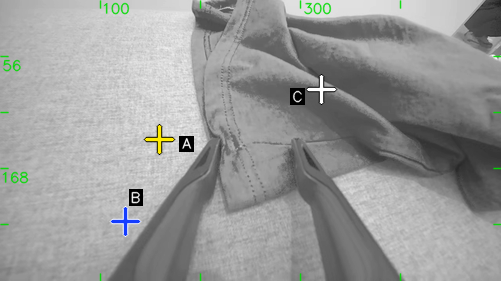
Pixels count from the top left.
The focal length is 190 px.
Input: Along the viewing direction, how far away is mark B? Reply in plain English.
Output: Maybe 7.7 cm.
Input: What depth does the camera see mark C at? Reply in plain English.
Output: Maybe 11.9 cm.
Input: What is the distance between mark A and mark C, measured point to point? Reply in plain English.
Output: Close to 10.0 cm.
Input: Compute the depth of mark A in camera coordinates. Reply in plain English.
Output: About 10.3 cm.
